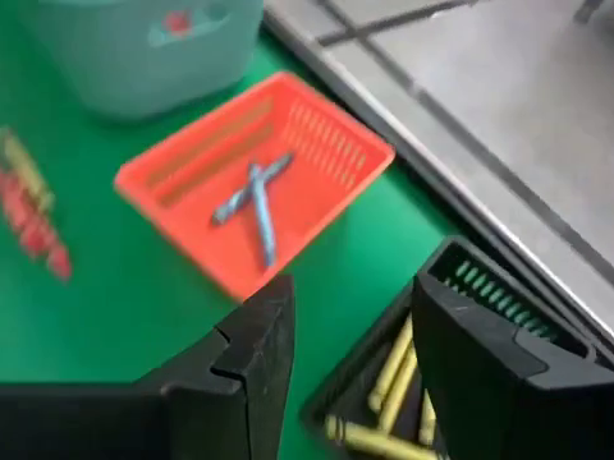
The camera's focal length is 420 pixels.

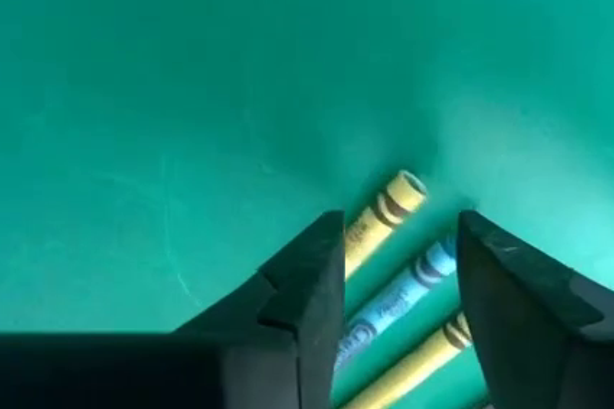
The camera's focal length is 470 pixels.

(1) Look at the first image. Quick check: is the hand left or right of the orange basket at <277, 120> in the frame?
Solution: right
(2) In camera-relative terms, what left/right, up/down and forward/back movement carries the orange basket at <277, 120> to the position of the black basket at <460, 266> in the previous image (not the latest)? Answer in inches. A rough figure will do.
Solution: 5 right; 4 down; 2 back
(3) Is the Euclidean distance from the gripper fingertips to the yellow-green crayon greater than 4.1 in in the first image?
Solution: yes
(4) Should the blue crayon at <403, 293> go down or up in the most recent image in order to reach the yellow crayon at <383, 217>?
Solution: up
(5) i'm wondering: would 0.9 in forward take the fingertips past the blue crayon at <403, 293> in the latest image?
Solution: yes
